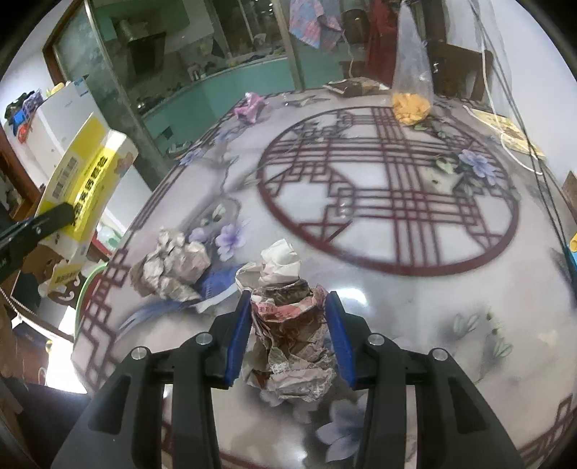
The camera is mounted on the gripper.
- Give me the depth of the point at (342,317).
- ~94 mm
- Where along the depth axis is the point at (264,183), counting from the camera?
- ~306 mm
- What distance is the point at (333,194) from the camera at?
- ~263 mm
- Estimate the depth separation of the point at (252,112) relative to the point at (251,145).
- ~73 mm
